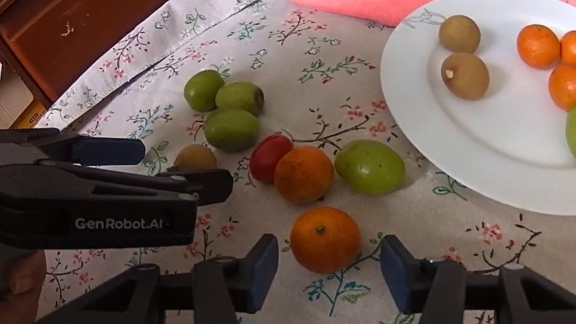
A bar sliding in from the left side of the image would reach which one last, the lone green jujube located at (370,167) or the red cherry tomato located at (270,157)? The lone green jujube.
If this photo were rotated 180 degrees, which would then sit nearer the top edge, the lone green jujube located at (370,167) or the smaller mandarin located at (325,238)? The smaller mandarin.
